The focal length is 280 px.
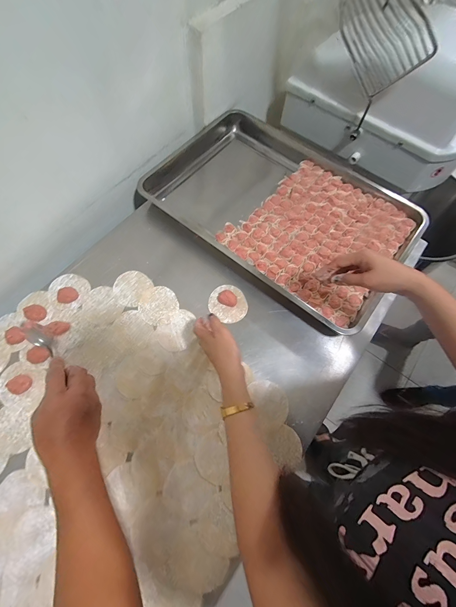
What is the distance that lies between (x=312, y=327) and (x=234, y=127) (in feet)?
1.983

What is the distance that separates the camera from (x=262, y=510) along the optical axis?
0.303 metres

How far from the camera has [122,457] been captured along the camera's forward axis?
0.474 meters

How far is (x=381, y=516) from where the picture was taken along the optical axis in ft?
0.640

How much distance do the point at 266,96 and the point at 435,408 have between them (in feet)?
4.501

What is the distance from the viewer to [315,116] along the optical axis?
0.808 m

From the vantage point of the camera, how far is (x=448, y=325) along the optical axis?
37.7cm

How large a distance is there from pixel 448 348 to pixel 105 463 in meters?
0.558

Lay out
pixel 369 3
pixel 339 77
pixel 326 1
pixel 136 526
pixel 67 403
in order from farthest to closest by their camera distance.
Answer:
pixel 326 1, pixel 339 77, pixel 369 3, pixel 136 526, pixel 67 403

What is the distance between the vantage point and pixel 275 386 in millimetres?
530

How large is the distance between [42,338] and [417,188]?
0.990 meters

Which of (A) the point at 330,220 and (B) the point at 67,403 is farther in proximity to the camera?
(A) the point at 330,220

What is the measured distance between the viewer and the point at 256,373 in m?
0.533

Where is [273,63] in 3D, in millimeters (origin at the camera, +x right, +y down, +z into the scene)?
(127, -677, 787)

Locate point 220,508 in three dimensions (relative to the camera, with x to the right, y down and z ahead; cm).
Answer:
(-1.3, 32.9, 44.9)

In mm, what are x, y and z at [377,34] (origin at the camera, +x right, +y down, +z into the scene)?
(319, -575, 597)

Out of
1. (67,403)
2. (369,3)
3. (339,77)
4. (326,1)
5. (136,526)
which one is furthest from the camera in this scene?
(326,1)

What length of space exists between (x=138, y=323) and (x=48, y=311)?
0.184 m

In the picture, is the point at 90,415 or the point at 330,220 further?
the point at 330,220

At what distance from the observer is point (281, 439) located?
1.619ft

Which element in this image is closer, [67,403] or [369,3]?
[67,403]

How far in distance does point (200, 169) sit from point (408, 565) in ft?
2.785

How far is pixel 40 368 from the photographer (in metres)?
0.522
